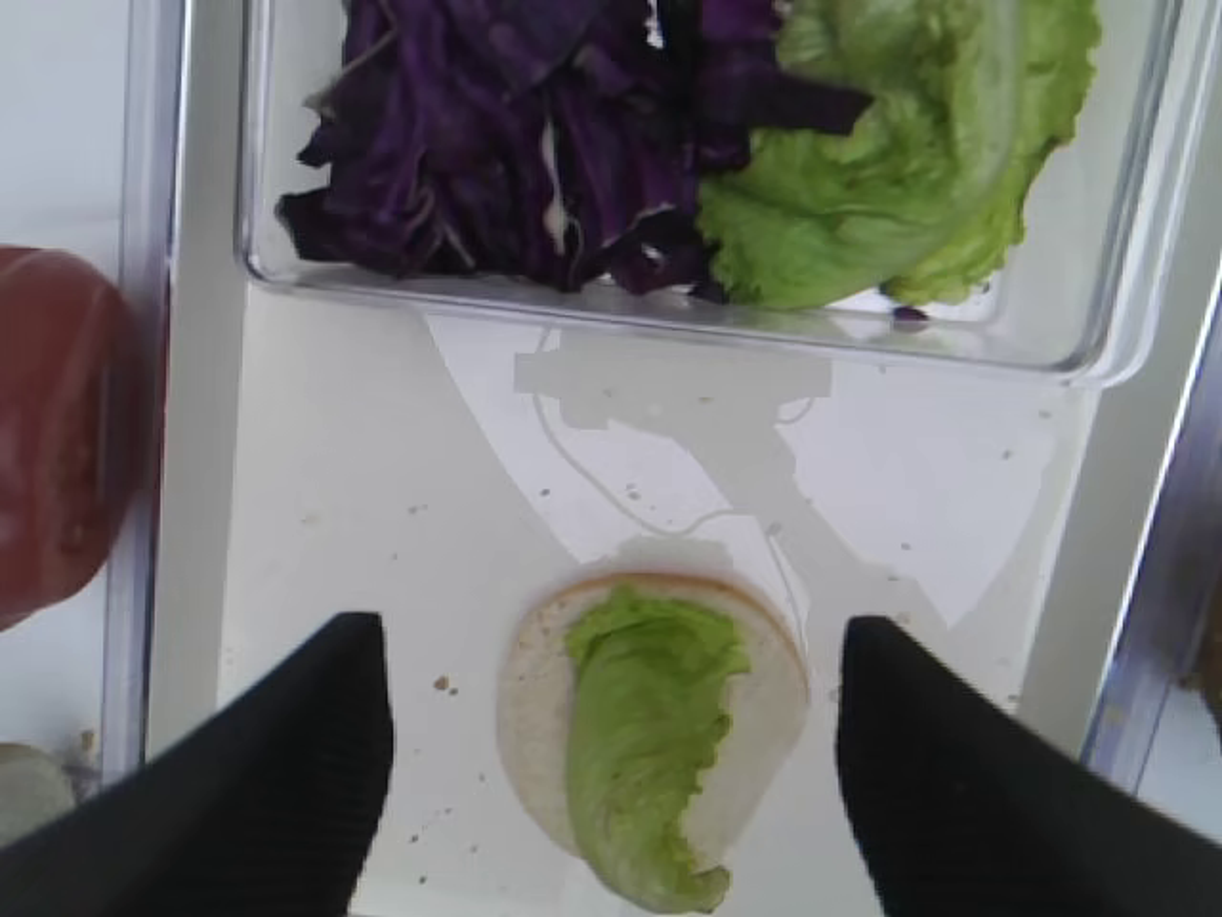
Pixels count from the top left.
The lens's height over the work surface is 10.0 in.
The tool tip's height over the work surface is 5.7 in.
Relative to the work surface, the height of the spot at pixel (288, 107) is 0.7 in.
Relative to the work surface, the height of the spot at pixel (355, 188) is 1.0 in.
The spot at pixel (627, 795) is 1.0 in above the work surface.
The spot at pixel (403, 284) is 1.4 in above the work surface.
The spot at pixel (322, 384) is 0.0 in above the work surface.
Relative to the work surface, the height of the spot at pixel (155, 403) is 0.7 in.
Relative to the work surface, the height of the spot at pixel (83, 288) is 1.6 in.
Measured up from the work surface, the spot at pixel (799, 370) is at 0.0 in.
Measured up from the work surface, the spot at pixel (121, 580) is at 0.7 in.
